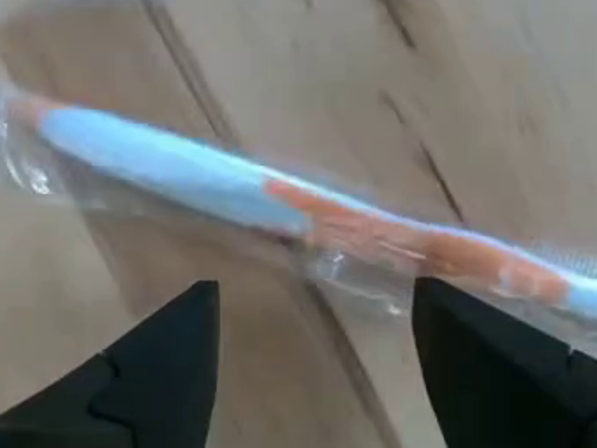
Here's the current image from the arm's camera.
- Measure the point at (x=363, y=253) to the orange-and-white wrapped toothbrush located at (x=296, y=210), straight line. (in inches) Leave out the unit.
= 0.6
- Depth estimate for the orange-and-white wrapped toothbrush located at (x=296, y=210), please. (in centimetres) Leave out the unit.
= 11.9
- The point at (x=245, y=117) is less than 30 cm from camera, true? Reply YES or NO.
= YES.
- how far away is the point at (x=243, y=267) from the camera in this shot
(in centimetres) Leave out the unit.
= 12.4
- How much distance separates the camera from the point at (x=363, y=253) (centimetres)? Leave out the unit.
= 11.9
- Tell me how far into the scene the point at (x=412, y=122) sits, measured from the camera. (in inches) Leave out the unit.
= 4.4
